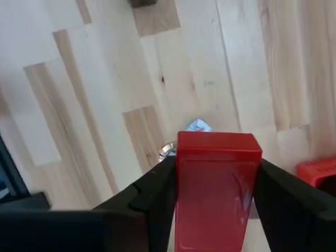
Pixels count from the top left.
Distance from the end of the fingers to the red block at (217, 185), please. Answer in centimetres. The gap is 1.6 centimetres.
